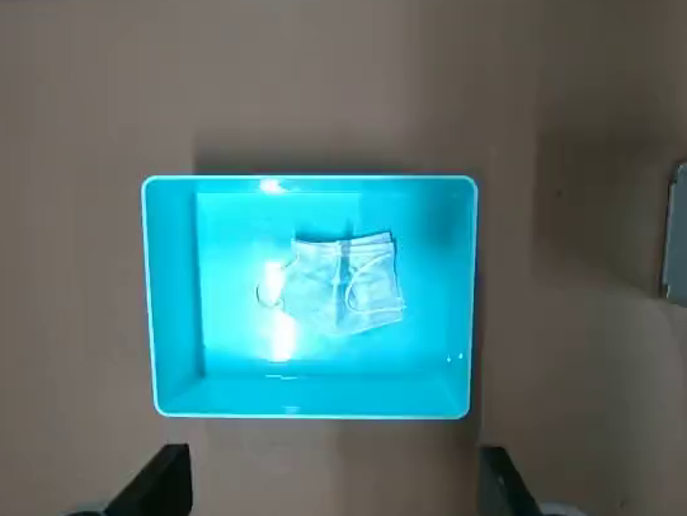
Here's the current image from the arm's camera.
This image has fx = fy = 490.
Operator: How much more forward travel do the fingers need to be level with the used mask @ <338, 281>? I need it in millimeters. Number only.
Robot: 422
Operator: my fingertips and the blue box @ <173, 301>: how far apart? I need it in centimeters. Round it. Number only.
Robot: 42
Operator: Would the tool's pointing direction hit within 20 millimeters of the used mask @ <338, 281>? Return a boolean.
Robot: False
